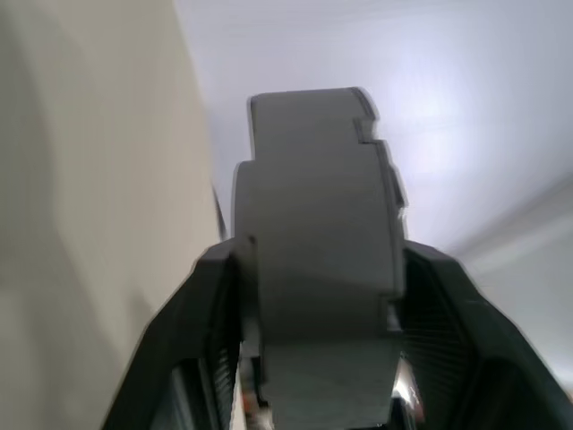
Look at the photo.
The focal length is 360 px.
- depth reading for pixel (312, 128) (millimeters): 95
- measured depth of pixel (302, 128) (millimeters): 95
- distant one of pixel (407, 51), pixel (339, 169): pixel (407, 51)
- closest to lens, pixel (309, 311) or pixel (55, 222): pixel (309, 311)
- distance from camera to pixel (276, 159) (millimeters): 89
